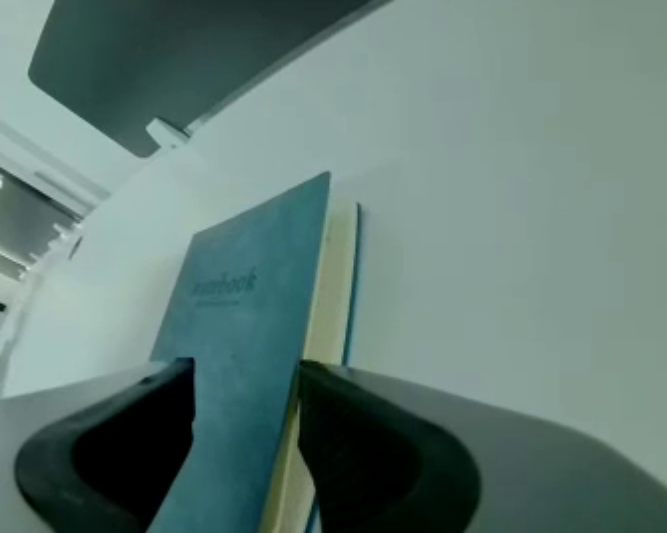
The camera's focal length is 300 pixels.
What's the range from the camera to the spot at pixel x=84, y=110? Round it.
12 inches
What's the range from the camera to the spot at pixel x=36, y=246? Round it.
32 inches
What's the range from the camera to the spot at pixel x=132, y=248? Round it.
14 inches
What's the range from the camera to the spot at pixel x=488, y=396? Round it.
5 inches
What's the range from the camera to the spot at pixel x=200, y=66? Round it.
11 inches
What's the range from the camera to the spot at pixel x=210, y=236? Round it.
8 inches
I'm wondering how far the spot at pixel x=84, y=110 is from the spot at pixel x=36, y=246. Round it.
37 inches
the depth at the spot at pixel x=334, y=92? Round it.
9 inches
